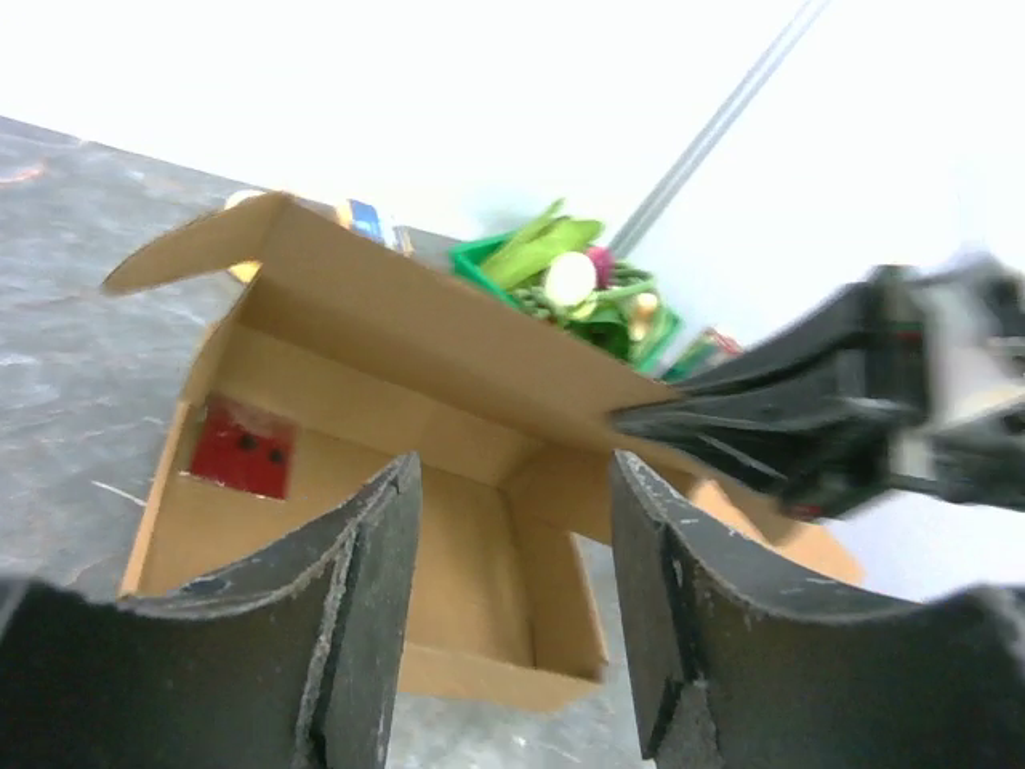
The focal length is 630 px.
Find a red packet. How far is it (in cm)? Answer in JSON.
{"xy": [247, 444], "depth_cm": 40.0}
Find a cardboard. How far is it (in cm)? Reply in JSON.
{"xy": [510, 465], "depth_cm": 49.7}
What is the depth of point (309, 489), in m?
0.406
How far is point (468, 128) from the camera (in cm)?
78.1
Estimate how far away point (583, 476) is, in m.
0.446
